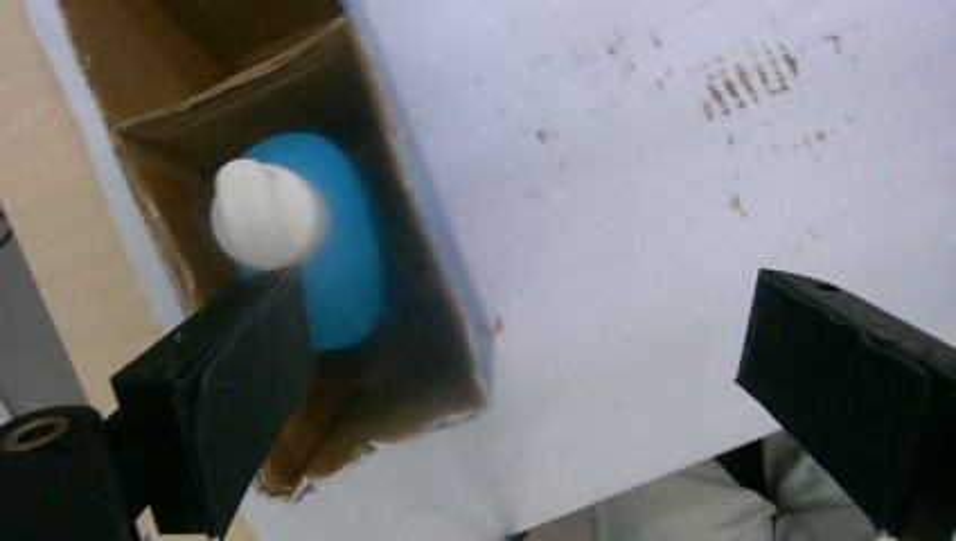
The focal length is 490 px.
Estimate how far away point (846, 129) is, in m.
0.337
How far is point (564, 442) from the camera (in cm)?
34.5
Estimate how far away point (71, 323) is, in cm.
36.5
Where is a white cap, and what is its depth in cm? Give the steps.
Location: (296, 237)
Opposite edges: (213, 204), (326, 232)
Apparent size = √((326 - 213)² + (232 - 204)²) = 116 px
Actual size ≈ 3.4 cm
Depth = focal length × actual size / apparent size = 490 × 3.4 / 116 = 14.4 cm
